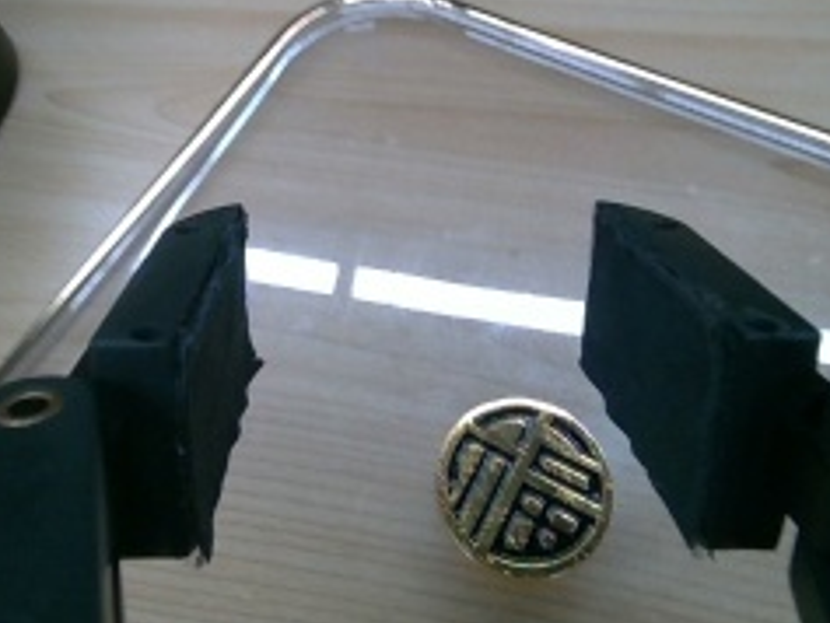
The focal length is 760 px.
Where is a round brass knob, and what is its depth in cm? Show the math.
Pixel: (523, 481)
Opposite edges: (525, 400), (525, 572)
Span in the image = 572 − 400 = 172 px
Actual span ≈ 3.2 cm
Distance from the camera = focal length × actual span / span in the image = 760 × 3.2 / 172 = 14.1 cm
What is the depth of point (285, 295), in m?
0.201
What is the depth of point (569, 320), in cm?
19.0
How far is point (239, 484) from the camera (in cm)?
17.7
